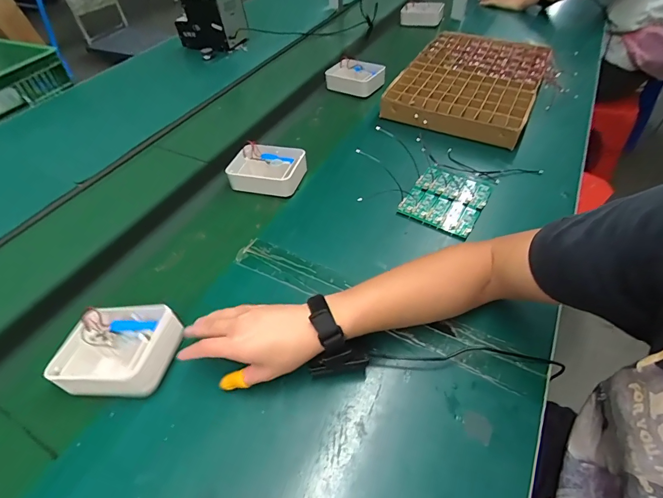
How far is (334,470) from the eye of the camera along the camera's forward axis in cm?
37.9

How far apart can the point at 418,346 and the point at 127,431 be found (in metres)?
0.349

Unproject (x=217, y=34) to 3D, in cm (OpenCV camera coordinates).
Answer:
(-33.1, -62.2, 107.4)

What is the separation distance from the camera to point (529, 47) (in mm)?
892

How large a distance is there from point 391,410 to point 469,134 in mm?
558

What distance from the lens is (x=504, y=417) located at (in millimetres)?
409

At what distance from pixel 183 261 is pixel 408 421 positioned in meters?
0.405

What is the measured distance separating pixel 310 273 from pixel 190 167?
1.360ft

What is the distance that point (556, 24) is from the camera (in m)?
1.276

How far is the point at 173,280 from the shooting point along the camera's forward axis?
0.579 meters

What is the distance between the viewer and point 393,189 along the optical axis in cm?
59.7

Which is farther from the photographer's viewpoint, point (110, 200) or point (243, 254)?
point (110, 200)

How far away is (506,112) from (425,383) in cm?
56.2

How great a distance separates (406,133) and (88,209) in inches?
26.78

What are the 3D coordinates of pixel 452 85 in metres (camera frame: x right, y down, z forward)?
(0.261, -0.353, 0.797)

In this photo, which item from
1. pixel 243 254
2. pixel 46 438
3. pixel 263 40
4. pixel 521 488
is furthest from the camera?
pixel 263 40

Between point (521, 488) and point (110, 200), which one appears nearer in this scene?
point (521, 488)

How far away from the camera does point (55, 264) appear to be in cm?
74.9

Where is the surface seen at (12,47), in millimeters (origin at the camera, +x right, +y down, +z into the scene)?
(-1001, -630, 1158)

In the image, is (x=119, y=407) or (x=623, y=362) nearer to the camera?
(x=119, y=407)

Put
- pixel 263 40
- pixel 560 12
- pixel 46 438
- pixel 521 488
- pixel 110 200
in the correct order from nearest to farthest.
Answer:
pixel 521 488
pixel 46 438
pixel 110 200
pixel 263 40
pixel 560 12

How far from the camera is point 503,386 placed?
0.432 meters

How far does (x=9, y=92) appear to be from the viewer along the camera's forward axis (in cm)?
98.3
